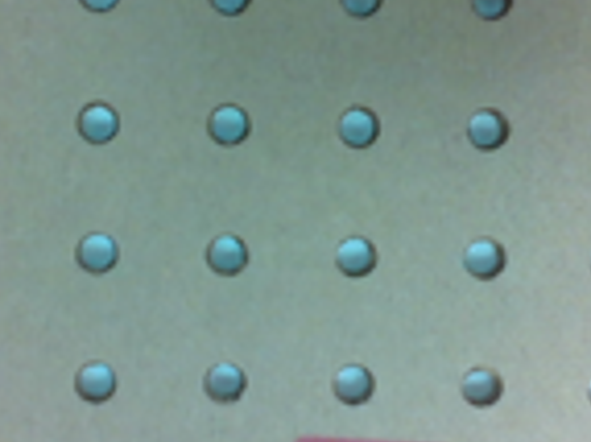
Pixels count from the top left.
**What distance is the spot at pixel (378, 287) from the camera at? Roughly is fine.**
0.25m or so.

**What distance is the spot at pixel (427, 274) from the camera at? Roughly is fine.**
0.25m or so.

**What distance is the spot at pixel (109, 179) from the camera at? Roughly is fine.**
0.25m or so.

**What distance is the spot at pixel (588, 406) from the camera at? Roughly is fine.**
0.25m or so.

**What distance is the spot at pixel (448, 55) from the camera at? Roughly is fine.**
0.25m or so.

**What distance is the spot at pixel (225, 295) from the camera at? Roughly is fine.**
0.25m or so.

